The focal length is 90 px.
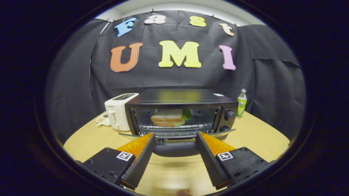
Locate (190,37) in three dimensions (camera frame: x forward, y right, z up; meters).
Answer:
(0.640, 0.127, 0.702)

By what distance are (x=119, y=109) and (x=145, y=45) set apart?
684mm

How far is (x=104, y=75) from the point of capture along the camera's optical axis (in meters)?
0.57

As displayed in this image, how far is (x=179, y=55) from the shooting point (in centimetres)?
65.7

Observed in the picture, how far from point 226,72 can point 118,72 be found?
97.4cm

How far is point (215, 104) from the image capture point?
214 mm

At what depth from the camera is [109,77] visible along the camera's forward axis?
590 millimetres

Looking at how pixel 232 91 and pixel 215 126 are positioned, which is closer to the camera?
pixel 215 126

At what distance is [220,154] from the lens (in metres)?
0.06

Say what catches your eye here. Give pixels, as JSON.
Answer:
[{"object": "pale wooden table", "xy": [255, 130]}, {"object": "wire rack", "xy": [174, 129]}]

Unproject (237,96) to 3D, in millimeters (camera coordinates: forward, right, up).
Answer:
(753, 622, 32)

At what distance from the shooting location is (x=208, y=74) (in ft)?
2.26

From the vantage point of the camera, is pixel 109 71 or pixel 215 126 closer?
pixel 215 126

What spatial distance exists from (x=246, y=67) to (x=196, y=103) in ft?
3.22

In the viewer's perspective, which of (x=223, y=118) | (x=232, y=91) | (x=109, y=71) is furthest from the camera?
(x=232, y=91)

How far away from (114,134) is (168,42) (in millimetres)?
862

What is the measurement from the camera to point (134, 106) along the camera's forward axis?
202mm

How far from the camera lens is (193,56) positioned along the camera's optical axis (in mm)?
668
